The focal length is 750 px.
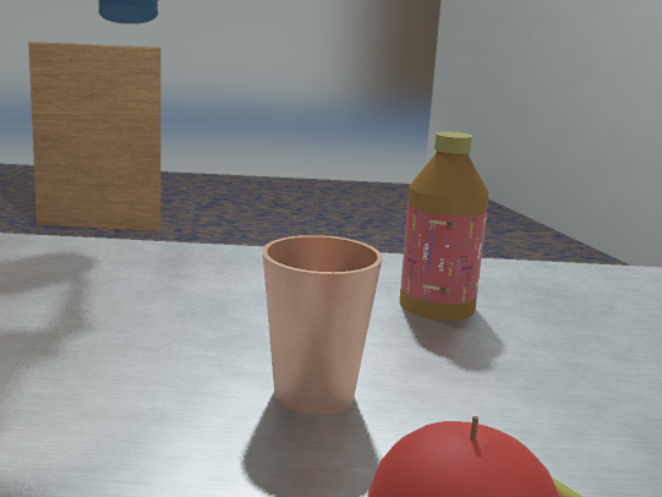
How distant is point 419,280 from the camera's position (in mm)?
638

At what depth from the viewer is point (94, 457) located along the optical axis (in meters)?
0.420

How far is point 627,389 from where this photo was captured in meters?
0.545

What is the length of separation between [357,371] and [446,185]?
0.634ft

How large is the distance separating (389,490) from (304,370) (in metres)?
0.159

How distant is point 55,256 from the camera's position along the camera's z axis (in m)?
0.729

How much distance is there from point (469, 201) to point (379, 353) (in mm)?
143

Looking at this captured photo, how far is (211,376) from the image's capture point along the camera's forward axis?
519 millimetres

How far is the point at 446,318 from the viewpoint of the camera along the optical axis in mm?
640

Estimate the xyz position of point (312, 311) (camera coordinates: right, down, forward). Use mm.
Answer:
(-11, 37, 451)

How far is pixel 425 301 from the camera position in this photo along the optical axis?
2.098 ft

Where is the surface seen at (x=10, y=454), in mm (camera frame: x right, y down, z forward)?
(-179, 115, 416)

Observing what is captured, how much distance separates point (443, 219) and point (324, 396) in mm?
203

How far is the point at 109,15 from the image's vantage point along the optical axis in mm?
769

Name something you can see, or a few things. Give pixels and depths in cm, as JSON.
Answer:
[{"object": "cup", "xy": [318, 318], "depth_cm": 45.3}, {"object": "bottle", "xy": [444, 233], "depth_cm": 61.8}]
